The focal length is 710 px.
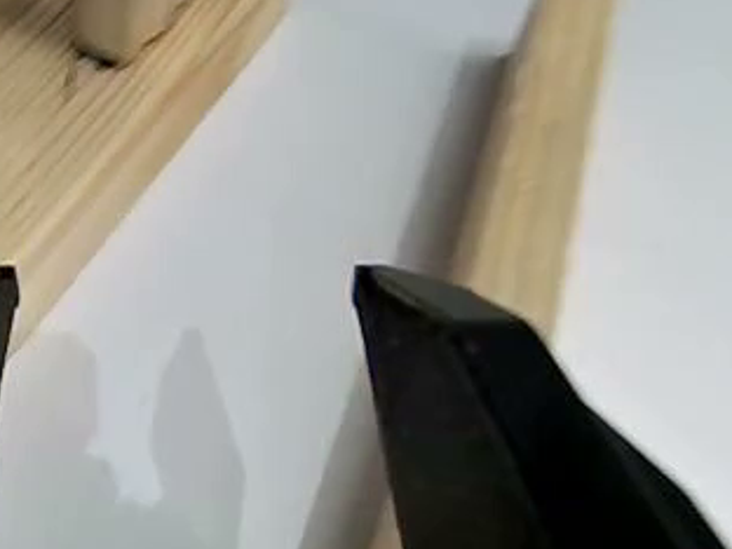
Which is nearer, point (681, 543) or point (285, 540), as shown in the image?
point (681, 543)

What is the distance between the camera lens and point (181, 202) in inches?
7.49

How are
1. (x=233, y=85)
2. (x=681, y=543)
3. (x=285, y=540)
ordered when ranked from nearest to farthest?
(x=681, y=543) → (x=285, y=540) → (x=233, y=85)

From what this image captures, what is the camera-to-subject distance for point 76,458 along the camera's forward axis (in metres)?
0.15

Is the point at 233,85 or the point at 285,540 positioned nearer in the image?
the point at 285,540

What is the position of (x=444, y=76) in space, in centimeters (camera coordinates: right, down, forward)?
(2.3, -5.9, 22.0)

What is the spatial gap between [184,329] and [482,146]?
9.8cm

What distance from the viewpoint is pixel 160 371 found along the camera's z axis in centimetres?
16.8

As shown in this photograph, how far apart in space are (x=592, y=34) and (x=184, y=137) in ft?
0.37

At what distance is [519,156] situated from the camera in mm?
180

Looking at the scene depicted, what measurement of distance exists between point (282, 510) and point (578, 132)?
0.370 feet

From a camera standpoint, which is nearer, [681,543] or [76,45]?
[681,543]

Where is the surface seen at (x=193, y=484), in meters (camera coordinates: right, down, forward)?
(-0.038, 0.047, 0.156)

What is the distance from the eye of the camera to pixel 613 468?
0.07 m

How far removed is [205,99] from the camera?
199 millimetres

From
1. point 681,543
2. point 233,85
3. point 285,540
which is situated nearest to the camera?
point 681,543

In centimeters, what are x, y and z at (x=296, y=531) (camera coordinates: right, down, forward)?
(-1.5, 5.5, 15.5)

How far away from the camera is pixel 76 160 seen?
16.2 cm

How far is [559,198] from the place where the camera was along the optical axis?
0.17 meters

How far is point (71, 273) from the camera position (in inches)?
6.77

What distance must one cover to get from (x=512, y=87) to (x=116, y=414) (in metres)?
0.13
